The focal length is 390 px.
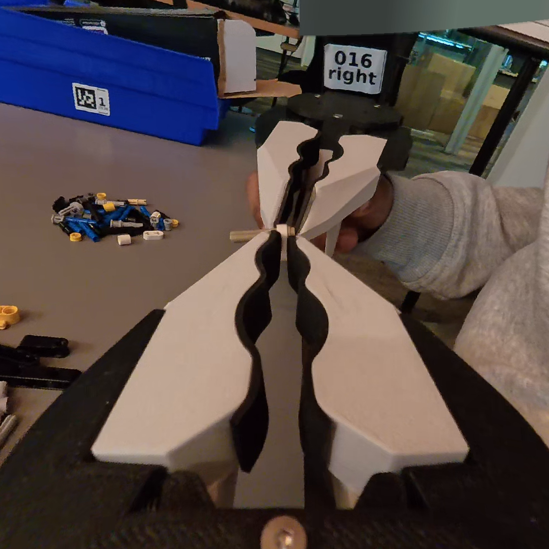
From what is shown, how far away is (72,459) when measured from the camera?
65mm

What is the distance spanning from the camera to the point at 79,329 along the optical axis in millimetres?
230

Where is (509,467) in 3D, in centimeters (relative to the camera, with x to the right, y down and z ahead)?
(3.8, 3.1, 6.1)

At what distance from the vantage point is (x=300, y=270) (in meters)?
0.121

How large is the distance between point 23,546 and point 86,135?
19.02 inches

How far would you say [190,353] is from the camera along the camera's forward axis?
8.4 cm

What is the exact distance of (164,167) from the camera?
0.433 meters

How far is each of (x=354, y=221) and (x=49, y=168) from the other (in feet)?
0.956

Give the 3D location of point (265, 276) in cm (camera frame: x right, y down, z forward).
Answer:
(-0.2, 0.0, 10.8)

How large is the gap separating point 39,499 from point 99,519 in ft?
0.034

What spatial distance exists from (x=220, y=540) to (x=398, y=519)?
2.4cm

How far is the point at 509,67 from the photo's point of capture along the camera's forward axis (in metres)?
3.852

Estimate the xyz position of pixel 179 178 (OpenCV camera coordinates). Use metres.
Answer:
(-0.099, -0.102, 0.418)

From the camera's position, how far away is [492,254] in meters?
0.328

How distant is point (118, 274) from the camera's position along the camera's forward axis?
27.6cm

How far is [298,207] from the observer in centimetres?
21.3

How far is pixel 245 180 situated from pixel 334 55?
216 millimetres
